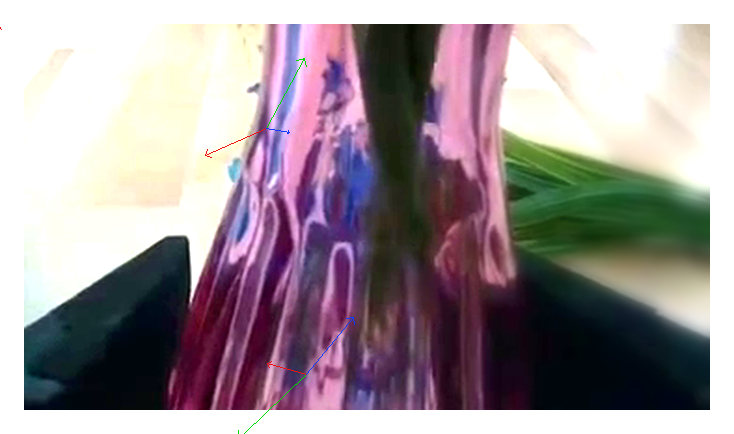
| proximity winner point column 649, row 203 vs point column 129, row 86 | Point column 649, row 203 |
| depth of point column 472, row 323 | 0.08 metres |
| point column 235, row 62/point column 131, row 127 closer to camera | Point column 131, row 127 |
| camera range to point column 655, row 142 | 0.29 metres |
